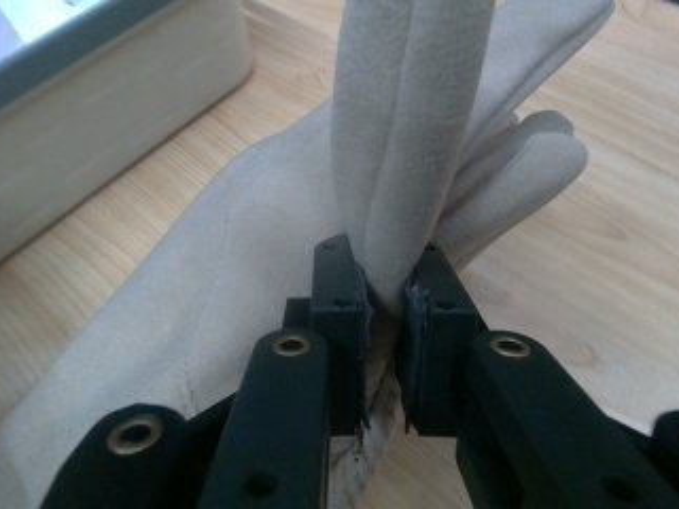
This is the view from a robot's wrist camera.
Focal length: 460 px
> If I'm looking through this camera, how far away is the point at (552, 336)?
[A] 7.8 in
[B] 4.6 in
[A] 7.8 in
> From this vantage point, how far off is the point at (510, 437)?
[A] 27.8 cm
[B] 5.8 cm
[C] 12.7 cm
[B] 5.8 cm
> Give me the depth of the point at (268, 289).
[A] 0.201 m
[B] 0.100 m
[B] 0.100 m
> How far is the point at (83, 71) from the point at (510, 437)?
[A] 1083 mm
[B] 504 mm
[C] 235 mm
[C] 235 mm
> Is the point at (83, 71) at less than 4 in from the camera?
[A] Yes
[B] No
[B] No
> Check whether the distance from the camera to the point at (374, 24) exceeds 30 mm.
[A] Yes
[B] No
[A] Yes
